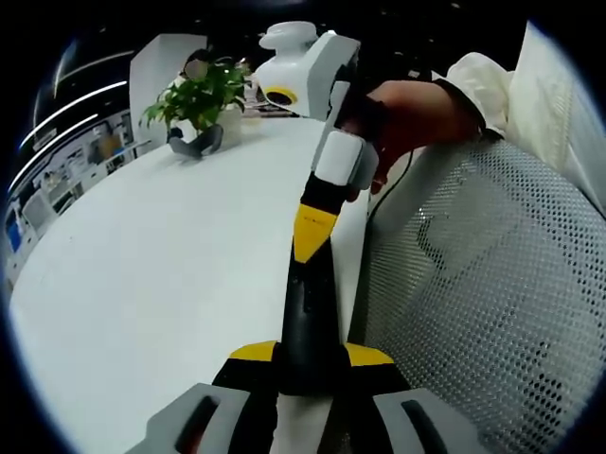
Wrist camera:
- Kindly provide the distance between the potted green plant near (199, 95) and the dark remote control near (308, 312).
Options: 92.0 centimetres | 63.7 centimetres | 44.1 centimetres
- 63.7 centimetres
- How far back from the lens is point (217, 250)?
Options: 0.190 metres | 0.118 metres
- 0.190 metres
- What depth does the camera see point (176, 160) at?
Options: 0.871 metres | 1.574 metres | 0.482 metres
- 0.482 metres
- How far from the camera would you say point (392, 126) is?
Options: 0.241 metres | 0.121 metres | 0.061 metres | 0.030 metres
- 0.121 metres
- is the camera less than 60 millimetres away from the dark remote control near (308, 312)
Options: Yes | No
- No
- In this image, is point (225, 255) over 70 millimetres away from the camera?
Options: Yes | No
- Yes
